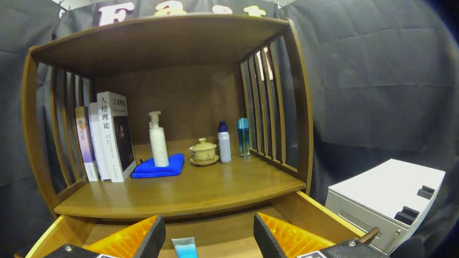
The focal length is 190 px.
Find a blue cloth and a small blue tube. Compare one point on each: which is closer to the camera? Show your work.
Blue cloth: pixel (146, 170), depth ≈ 47.5 cm
Small blue tube: pixel (184, 244), depth ≈ 29.5 cm
Compare the depths: 29.5 < 47.5
Closer to the camera: small blue tube
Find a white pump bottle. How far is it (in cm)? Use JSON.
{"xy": [157, 133], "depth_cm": 50.7}
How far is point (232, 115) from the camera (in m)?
0.64
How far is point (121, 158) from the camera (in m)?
0.46
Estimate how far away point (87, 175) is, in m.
0.44
